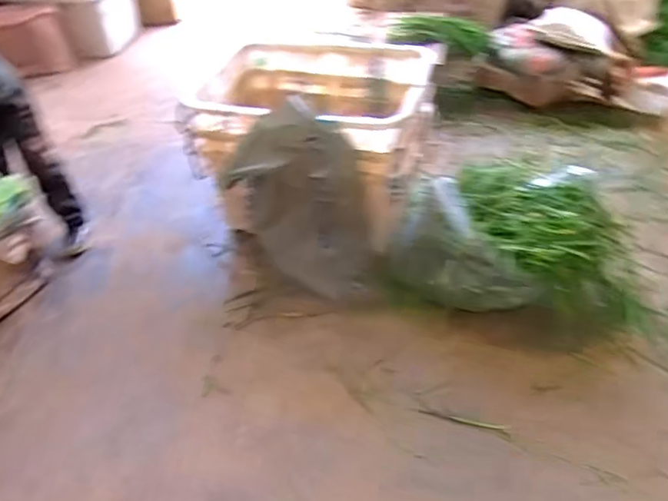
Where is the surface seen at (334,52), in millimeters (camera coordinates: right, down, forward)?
(1, -664, 1793)

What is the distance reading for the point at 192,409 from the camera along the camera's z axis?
1.368 metres

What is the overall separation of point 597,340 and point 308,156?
0.918 meters

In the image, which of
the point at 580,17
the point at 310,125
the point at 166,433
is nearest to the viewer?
the point at 166,433

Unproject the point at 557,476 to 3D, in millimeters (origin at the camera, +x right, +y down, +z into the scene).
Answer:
(491, 498, 1198)

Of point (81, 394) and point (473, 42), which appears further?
point (473, 42)

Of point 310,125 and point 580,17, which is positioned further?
point 580,17

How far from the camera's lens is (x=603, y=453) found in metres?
1.212

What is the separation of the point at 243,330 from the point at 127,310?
1.171ft

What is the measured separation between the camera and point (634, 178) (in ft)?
6.397

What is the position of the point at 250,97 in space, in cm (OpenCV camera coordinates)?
(-29.5, -53.9, 187.5)

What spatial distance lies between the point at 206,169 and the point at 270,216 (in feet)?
0.957

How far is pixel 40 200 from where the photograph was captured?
1686mm

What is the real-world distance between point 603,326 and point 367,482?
0.749m

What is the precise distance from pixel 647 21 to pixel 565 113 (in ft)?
1.750

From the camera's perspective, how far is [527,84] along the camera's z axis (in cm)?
236.4

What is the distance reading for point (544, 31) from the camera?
2.217 meters

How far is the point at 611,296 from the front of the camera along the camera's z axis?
1.532m

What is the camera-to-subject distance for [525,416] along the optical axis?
133.3 cm

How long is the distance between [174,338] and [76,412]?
315 millimetres

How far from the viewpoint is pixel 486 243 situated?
4.746ft

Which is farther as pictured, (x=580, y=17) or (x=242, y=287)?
(x=580, y=17)

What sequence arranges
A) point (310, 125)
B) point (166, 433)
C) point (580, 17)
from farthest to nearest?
point (580, 17), point (310, 125), point (166, 433)
